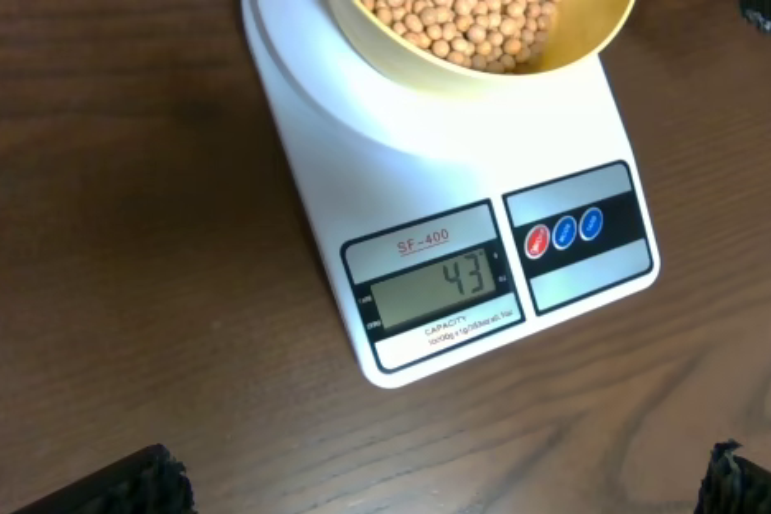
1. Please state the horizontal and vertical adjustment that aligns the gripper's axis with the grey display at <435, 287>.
Left: 0.4 centimeters, down: 2.1 centimeters
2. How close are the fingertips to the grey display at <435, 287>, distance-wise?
13.1 centimeters
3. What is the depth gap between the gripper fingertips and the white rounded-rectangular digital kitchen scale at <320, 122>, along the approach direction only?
14.7 centimeters
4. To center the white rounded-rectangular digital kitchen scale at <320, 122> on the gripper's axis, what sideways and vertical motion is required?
Left: 4.9 centimeters, up: 4.1 centimeters
